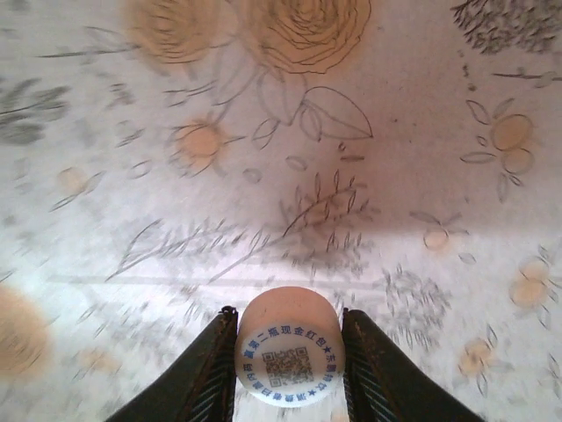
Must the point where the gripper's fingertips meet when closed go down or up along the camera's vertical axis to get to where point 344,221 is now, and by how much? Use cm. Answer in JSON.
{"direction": "up", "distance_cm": 3.0}

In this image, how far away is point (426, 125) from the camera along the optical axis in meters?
0.111

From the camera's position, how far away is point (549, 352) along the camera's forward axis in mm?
134

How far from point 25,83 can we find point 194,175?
0.062 metres

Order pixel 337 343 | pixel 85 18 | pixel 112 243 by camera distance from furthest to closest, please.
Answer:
pixel 112 243, pixel 85 18, pixel 337 343

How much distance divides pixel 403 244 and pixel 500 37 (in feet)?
0.235

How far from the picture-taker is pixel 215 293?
0.431 feet

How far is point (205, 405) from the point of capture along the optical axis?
65mm

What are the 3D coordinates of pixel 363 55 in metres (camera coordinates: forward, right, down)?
(0.106, 0.025, -0.049)

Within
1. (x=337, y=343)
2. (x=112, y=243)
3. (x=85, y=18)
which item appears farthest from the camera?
(x=112, y=243)

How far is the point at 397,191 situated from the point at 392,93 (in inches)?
1.27

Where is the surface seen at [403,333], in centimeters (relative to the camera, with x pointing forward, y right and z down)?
(13.4, 4.8, 4.7)

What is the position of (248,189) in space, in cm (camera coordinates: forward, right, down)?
(11.9, -1.2, -0.9)

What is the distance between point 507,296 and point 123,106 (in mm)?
154

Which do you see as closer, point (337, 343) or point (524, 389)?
point (337, 343)

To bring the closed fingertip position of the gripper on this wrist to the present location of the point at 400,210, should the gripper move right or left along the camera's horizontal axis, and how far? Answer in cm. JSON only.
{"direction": "right", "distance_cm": 3.9}

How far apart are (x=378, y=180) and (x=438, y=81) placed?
0.036 metres

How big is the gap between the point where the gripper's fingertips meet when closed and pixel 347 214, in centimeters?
4.5

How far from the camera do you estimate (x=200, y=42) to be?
10.6 cm

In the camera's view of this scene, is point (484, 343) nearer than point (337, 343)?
No

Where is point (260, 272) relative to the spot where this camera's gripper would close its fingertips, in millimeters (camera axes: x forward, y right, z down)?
(32, -10, -10)

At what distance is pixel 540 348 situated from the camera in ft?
0.439

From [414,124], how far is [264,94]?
0.163 feet

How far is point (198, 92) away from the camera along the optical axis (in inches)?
4.35

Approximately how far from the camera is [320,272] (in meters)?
0.127

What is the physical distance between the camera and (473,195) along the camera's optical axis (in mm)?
117

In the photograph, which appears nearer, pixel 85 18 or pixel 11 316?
pixel 85 18
